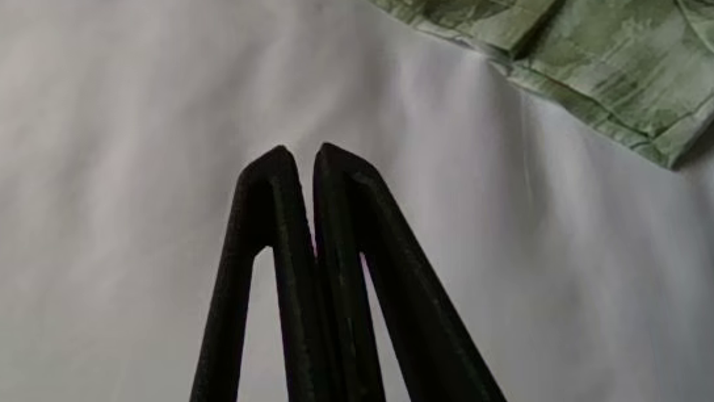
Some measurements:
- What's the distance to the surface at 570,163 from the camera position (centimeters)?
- around 38.1 centimeters
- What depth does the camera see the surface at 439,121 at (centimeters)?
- around 39.0 centimeters
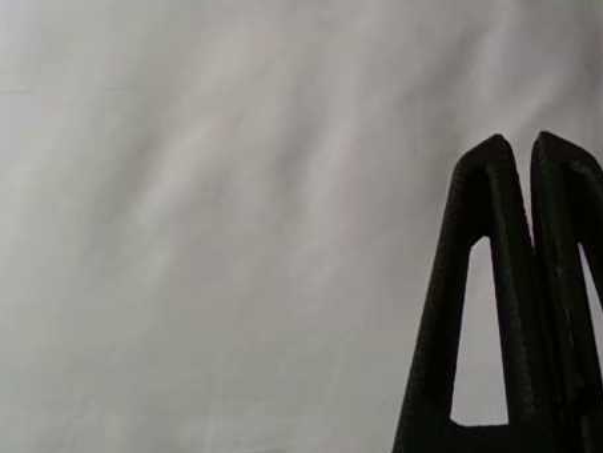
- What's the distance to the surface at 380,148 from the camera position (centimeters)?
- around 35.9 centimeters
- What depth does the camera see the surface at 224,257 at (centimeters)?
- around 33.7 centimeters
